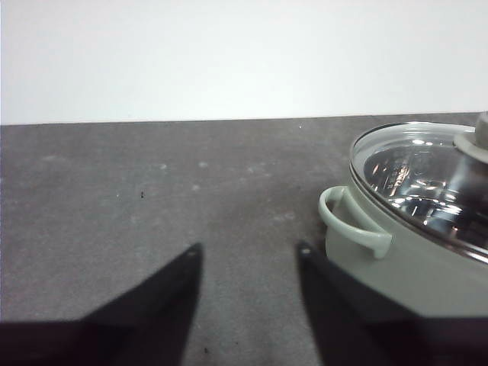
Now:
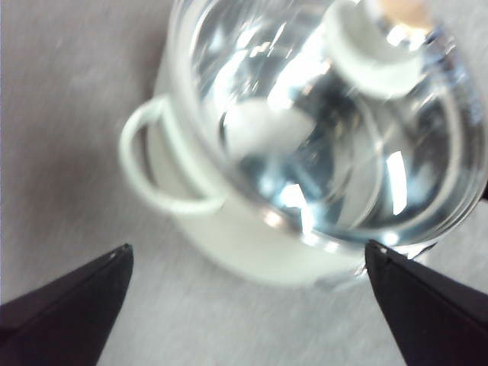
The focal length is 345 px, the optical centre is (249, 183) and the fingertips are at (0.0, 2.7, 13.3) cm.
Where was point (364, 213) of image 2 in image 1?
out of view
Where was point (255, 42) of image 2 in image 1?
[409, 194]
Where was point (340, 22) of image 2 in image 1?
[469, 142]
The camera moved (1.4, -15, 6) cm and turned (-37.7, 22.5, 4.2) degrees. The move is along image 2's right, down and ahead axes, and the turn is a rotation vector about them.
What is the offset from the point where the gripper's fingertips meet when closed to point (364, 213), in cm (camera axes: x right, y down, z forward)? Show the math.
Match in image 1: out of view, so can't triangulate
Depth by eye ≈ 30.5 cm
Right of the camera = (x - centre x) * depth / focal length = (364 - 249) * 30.5 / 345 = 10.2 cm
Down from the camera = (y - centre y) * depth / focal length = (213 - 183) * 30.5 / 345 = 2.7 cm
Offset = (right, down, depth) - fingertips = (10.2, 2.7, 30.5) - (0.0, 2.7, 13.3) = (10.2, 0.0, 17.2) cm
If I closed now, would that point be between the fingertips? no
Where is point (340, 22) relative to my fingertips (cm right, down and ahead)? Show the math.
Match in image 1: (469, 142)
Lens distortion: small
Without the rotation = (469, 142) rotated by (37.7, -22.5, -4.2) degrees = (336, -136)
Shift in y = -136 - 22 = -158 px
Pixels from centre = -136 - 183 = -319 px
Depth = (focal length * move down - pixels from centre * move ahead) / shift = (345 * (-15) - (-319) * 6) / (-158) = (-5175 - (-1914)) / (-158) = -3261 / (-158) = 20.6 cm
Right of the camera = (x - centre x) * depth / focal length = (340 - 249) * 20.6 / 345 = 5.4 cm
Down from the camera = (y - centre y) * depth / focal length = (22 - 183) * 20.6 / 345 = -9.6 cm
Offset = (right, down, depth) - fingertips = (5.4, -9.6, 20.6) - (0.0, 2.7, 13.3) = (5.4, -12.3, 7.3) cm
If I closed now, would that point be between the fingertips? no
